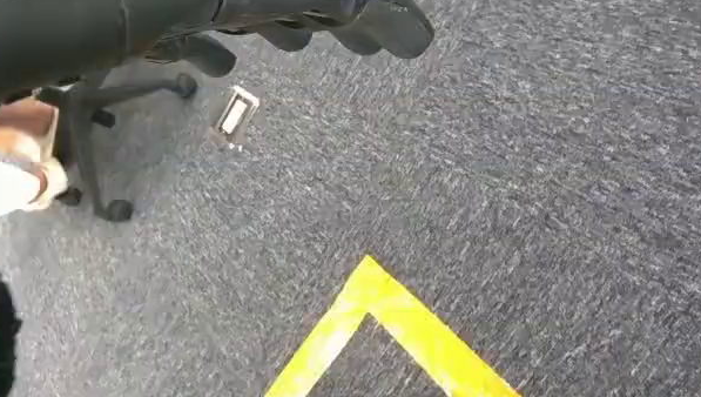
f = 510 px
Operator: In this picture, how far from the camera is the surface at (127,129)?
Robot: About 113.4 centimetres
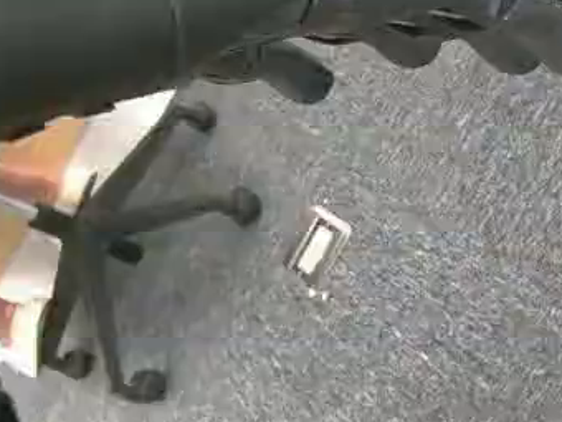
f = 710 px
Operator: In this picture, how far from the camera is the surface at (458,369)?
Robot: About 68.9 centimetres
